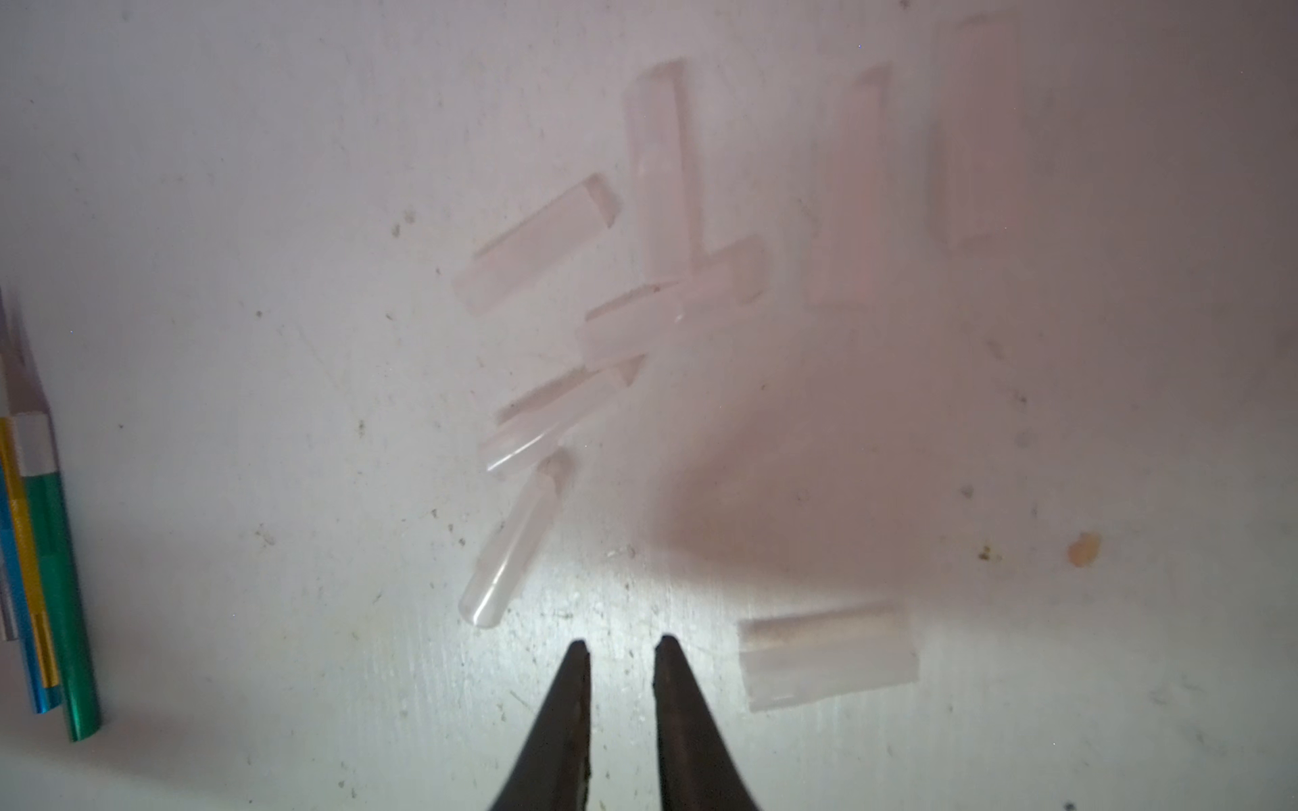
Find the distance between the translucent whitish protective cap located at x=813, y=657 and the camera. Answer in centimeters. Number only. 11.9
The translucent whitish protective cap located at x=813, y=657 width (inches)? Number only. 0.8
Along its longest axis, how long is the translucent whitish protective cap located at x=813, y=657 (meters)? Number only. 0.043
